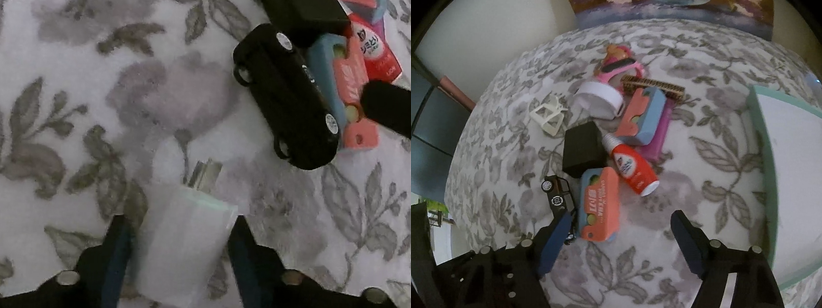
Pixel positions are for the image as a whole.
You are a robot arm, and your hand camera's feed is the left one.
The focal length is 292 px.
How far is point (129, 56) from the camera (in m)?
0.151
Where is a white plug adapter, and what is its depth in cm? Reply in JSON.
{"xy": [185, 247], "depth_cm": 10.0}
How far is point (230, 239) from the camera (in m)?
0.111
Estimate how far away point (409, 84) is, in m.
0.174
